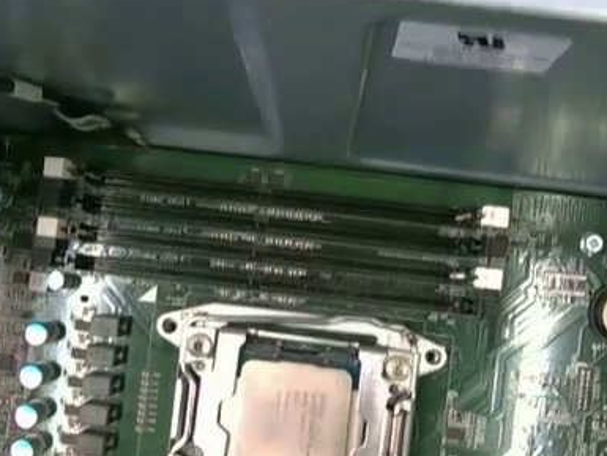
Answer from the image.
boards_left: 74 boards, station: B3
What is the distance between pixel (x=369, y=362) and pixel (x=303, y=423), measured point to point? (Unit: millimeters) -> 31
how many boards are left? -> 74 boards
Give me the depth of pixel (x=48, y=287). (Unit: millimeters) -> 222
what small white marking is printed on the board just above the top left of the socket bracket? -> A white triangle
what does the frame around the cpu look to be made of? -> Silvery metal
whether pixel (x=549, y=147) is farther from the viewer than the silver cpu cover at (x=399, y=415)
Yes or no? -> no
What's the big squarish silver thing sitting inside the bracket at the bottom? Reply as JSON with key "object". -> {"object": "CPU"}
